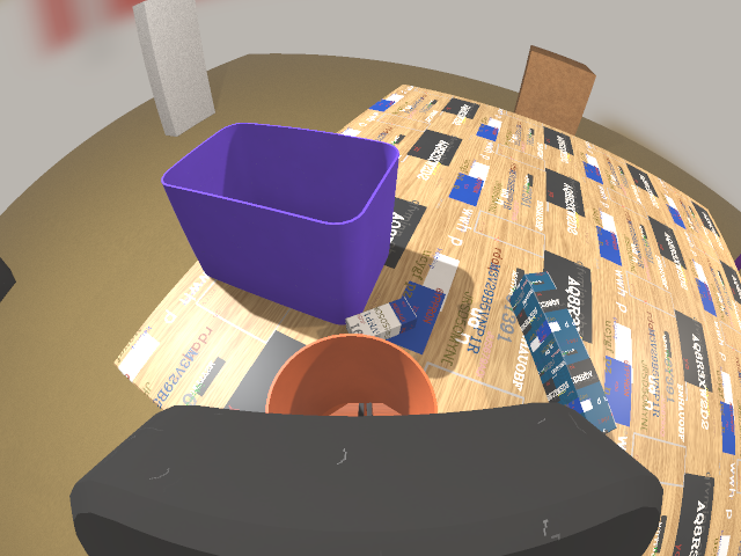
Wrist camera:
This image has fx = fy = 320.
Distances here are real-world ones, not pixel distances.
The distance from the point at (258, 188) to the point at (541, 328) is 38.5 cm.
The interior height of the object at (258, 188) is 13.5 cm.
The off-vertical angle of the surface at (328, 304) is 0°.
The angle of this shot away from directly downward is 38°.
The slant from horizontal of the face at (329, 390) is 83°.
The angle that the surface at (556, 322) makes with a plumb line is 89°.
